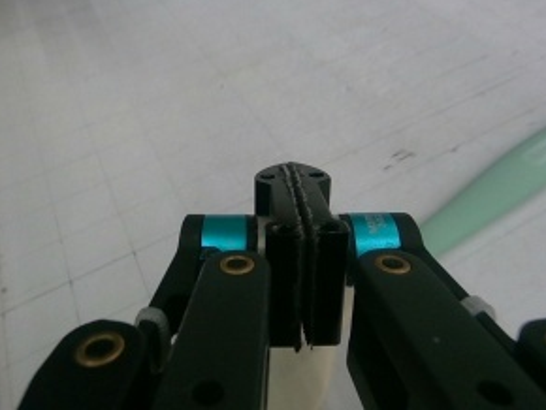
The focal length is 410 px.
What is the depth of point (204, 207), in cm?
15.8
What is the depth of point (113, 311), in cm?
13.3
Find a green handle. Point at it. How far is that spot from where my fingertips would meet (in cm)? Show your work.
Where the fingertips would meet: at (278, 207), depth ≈ 11.2 cm
Green handle: at (511, 185), depth ≈ 15.1 cm
Ahead = object depth - fingertip depth = 15.1 - 11.2 = 3.9 cm
Right of the fingertips ≈ 9.0 cm
Down from the fingertips ≈ -0.6 cm
Total distance = sqrt(ahead^2 + right^2 + down^2) = sqrt(3.9^2 + 9.0^2 + (-0.6)^2) = 9.8 cm
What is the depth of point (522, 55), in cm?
20.1
